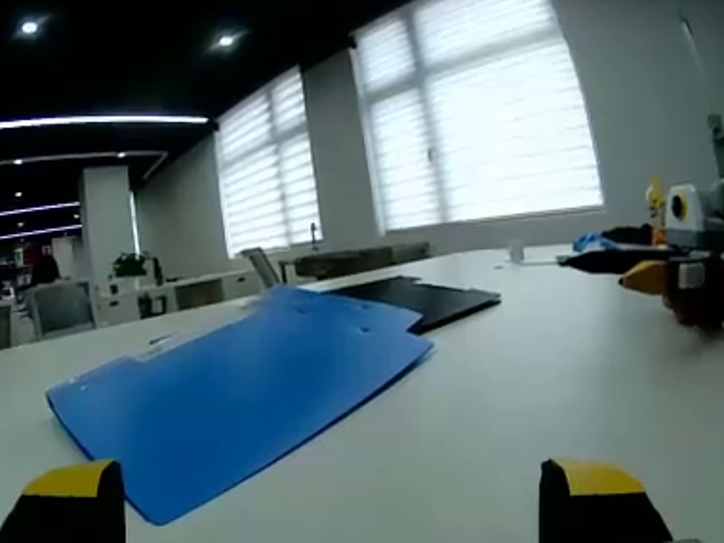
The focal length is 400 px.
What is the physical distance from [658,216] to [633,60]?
4.933 ft

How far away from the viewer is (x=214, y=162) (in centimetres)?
481.9

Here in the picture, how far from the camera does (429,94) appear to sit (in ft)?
8.796

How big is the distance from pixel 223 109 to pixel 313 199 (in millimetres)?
2024

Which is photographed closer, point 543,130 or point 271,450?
point 271,450

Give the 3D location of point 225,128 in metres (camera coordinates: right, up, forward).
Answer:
(-1.679, 1.794, 4.608)

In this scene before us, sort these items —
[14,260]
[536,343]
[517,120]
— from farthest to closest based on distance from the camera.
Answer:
[14,260]
[517,120]
[536,343]

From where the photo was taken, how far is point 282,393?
0.302m

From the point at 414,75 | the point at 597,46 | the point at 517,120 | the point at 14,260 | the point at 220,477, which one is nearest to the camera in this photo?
the point at 220,477

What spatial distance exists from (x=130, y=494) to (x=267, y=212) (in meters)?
4.254

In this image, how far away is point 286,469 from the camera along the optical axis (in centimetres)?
20.9

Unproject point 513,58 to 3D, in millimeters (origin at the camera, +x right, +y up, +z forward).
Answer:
(993, 1368, 2203)

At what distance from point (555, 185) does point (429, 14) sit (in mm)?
1551

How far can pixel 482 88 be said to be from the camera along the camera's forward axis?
2402 millimetres

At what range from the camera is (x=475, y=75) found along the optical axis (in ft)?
7.909

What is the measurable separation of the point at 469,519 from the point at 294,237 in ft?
12.994

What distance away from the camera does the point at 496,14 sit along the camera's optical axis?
2.190m

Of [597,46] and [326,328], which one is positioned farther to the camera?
[597,46]

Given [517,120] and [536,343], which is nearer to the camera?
[536,343]

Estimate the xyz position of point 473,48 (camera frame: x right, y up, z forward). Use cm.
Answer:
(77.6, 150.8, 236.3)

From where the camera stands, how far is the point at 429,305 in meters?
0.579

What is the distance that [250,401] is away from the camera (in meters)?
0.287

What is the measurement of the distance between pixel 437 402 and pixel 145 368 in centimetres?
25.9
